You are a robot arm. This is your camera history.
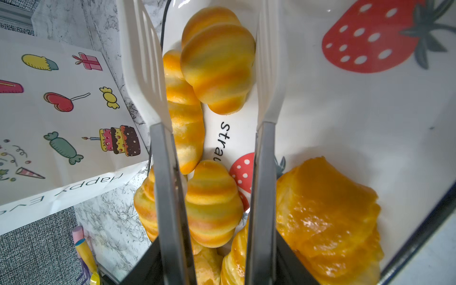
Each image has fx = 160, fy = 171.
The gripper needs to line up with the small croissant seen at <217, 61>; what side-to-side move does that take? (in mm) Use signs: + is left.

+1

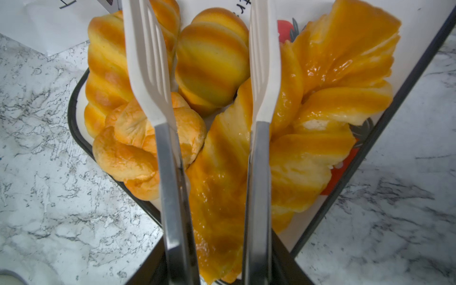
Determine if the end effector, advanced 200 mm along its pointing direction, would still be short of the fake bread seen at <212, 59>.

no

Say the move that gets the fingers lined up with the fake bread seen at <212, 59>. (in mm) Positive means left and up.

+5, +82

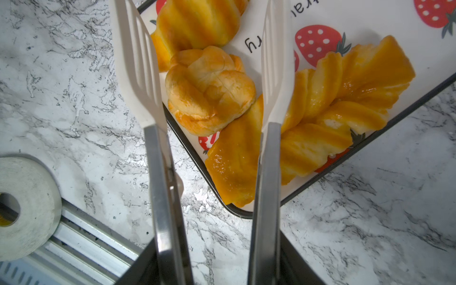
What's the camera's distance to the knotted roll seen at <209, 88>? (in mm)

155

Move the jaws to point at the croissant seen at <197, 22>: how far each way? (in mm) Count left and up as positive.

+20, +110

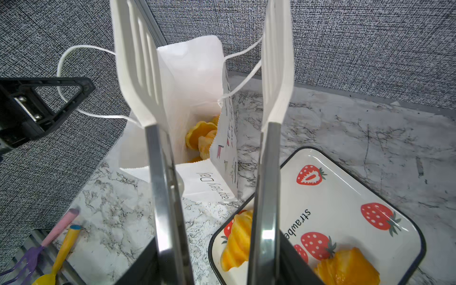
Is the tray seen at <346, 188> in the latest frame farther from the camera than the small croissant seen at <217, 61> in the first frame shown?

yes

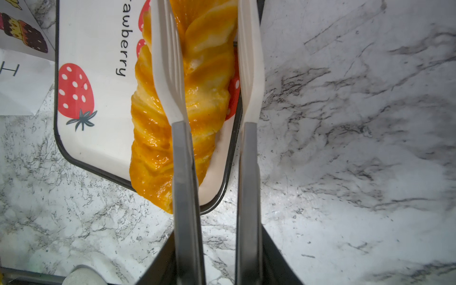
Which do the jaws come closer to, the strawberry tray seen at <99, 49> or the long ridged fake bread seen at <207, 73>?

long ridged fake bread

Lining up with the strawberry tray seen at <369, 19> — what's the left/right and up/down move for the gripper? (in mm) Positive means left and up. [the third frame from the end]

-177, +118

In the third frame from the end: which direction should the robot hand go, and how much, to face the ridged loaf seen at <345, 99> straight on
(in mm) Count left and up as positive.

-130, +47

